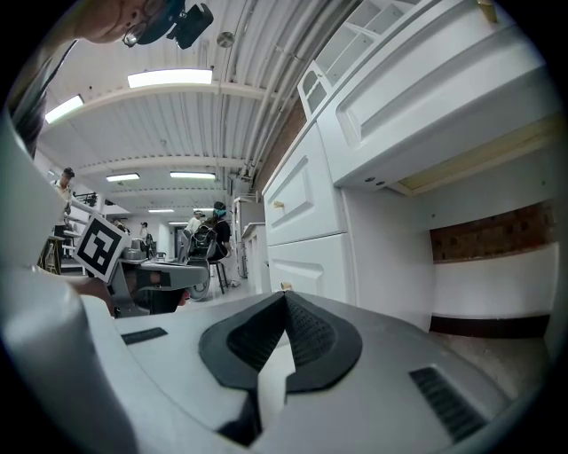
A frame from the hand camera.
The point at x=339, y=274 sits 0.18 m from the camera.
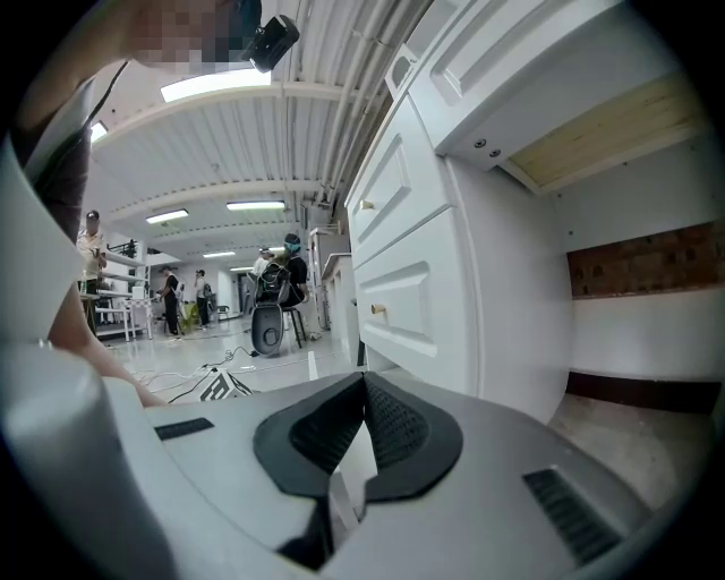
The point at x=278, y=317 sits 1.45 m from the camera.
